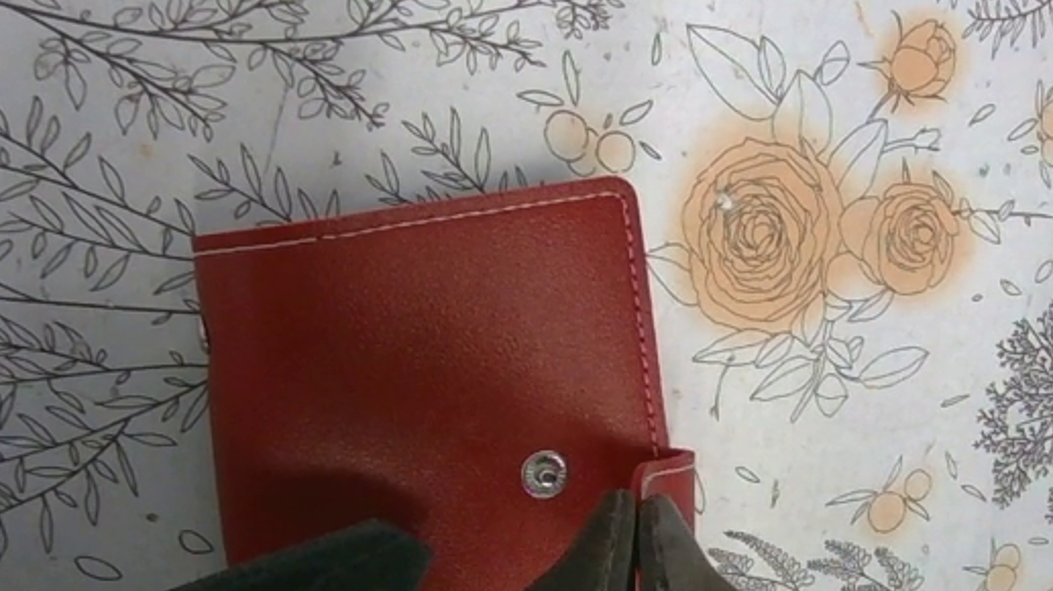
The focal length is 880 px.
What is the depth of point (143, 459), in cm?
15.0
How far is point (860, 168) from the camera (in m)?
0.20
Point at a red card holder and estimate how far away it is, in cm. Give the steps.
Location: (432, 345)
Opposite edges: (214, 460), (661, 394)
Apparent size = sqrt((661 - 214)^2 + (460 - 394)^2) = 452 px
True size ≈ 7.7 cm
Depth = focal length * true size / apparent size = 880 * 7.7 / 452 = 15.0 cm
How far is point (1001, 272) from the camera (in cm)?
22.1
